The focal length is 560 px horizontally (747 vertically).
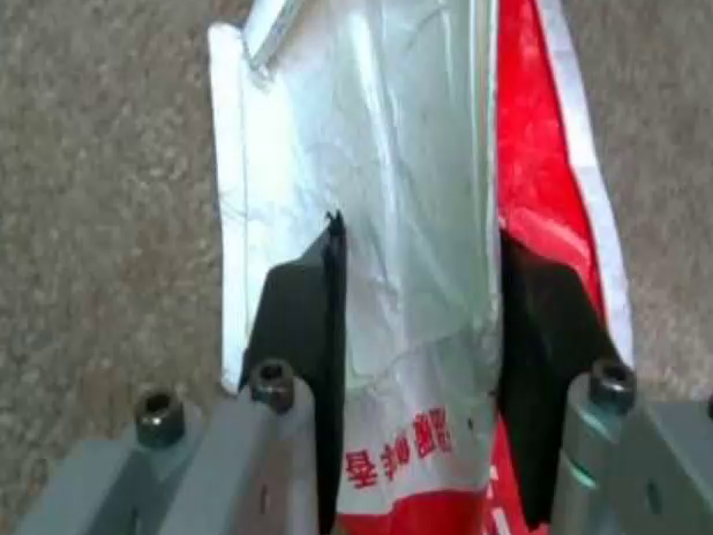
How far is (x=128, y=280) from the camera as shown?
12.5cm

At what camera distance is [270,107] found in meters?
0.137

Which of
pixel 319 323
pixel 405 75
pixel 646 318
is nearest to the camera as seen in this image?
pixel 319 323

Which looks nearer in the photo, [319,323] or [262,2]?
[319,323]

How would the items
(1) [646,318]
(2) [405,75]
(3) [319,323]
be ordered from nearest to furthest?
(3) [319,323] → (2) [405,75] → (1) [646,318]

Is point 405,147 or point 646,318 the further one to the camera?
point 646,318

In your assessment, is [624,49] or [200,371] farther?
[624,49]

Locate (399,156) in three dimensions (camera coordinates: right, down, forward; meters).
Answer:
(0.010, -0.018, 0.123)

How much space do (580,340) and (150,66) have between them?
105mm

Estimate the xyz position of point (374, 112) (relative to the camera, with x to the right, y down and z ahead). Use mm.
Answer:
(4, -26, 126)

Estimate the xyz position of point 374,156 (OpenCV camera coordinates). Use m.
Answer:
(0.004, -0.019, 0.126)

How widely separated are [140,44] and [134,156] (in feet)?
0.069

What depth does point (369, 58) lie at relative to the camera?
126mm

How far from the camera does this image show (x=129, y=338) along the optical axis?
124 millimetres

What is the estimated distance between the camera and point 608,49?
172 millimetres

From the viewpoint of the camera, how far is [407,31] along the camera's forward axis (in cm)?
12.0

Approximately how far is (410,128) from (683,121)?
0.352 ft

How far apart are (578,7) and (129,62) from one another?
130mm

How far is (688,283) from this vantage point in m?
0.168

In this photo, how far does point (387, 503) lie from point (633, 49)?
0.131 m

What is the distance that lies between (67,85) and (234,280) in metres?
0.050

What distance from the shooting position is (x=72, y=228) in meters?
0.123

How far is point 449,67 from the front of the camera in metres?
0.115
